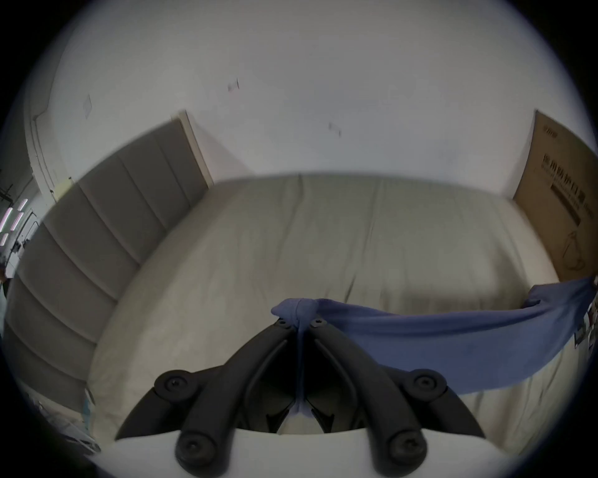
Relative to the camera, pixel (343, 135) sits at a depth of 51.5 centimetres.
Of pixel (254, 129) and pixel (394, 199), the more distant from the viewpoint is pixel (254, 129).
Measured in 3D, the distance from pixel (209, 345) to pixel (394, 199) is 55.1 centimetres.
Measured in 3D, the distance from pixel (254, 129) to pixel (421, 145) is 59.5 centimetres.
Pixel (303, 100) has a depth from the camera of 45.3 centimetres.
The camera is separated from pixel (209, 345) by 24.0 centimetres.
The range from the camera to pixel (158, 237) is 49.2 centimetres.
